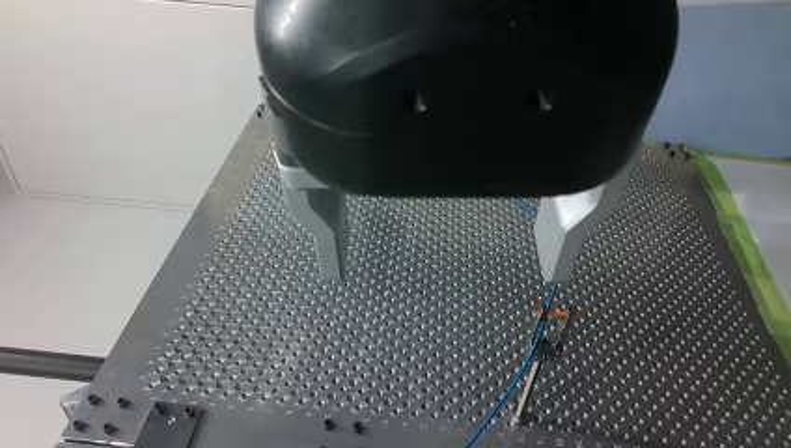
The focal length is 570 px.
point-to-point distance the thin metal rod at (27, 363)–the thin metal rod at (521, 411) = 55.8cm
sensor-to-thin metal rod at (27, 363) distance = 64.9cm
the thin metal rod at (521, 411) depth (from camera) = 59.3cm
